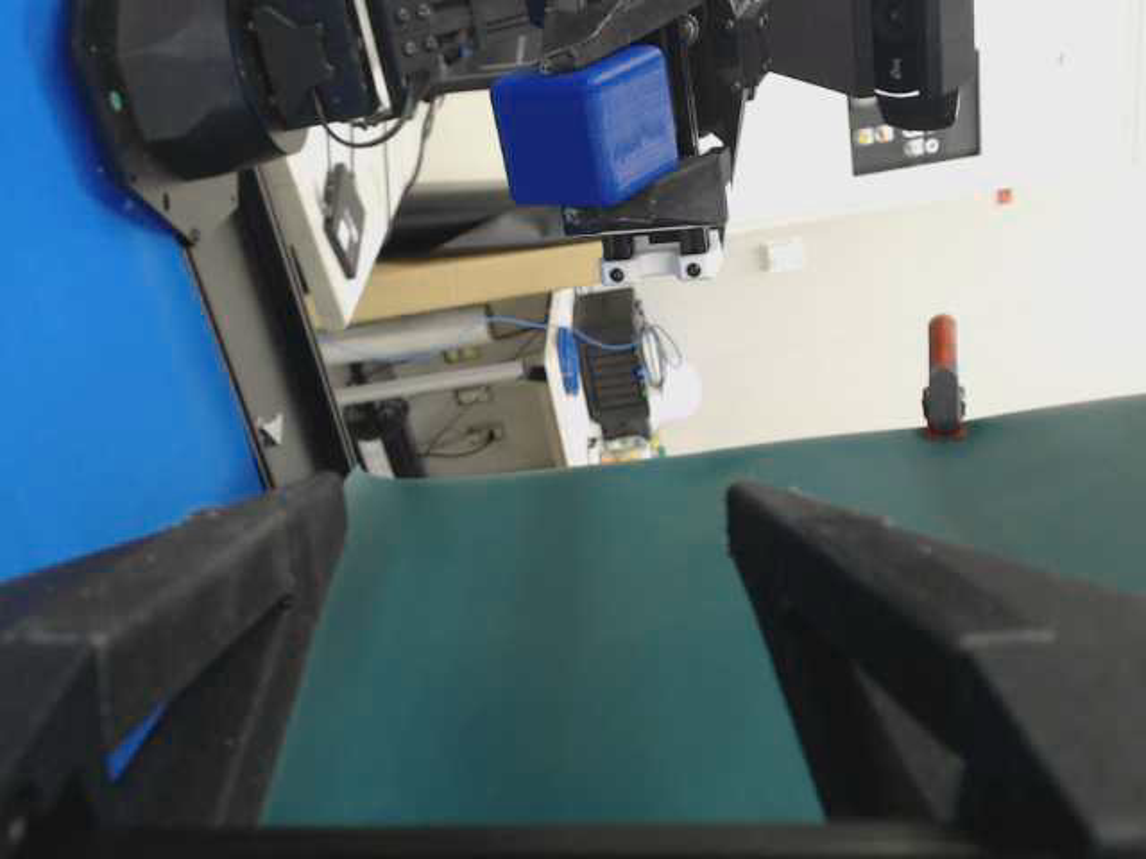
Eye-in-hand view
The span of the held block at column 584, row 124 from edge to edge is 5.3 cm.
